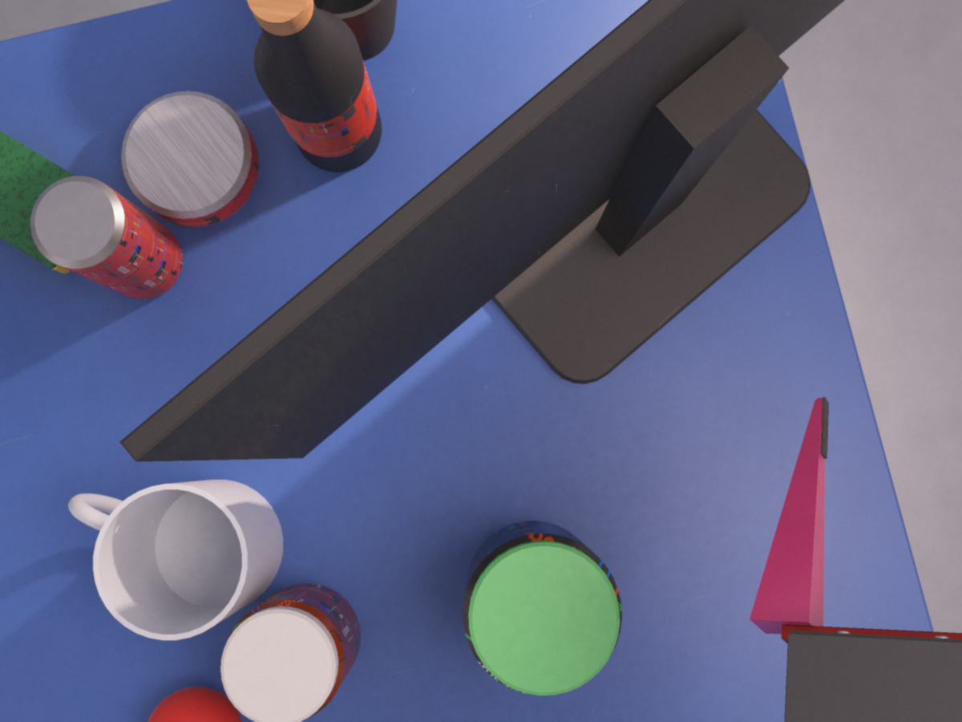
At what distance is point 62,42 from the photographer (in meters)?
0.783

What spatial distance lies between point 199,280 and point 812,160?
1.178 meters

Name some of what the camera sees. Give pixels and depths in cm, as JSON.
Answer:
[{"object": "can", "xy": [190, 159], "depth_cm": 74.0}, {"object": "monitor", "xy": [513, 212], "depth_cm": 46.8}]

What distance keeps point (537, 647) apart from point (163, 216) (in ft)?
1.226

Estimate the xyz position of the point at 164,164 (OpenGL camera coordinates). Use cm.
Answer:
(-20.6, 12.8, -74.0)

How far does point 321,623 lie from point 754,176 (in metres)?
0.405

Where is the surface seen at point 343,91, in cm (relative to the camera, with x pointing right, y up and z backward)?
(-7.7, 15.0, -63.5)

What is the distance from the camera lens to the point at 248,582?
0.652 meters

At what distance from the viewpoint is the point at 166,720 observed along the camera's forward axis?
695 mm

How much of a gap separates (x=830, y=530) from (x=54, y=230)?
520 mm

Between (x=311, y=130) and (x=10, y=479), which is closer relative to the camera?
(x=311, y=130)

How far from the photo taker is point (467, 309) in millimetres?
640

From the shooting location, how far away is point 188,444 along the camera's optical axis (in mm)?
388

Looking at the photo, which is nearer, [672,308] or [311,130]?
[311,130]

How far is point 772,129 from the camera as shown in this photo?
767 millimetres

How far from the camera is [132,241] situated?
0.659 m

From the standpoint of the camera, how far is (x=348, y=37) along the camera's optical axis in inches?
24.78

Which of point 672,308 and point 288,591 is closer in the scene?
point 288,591
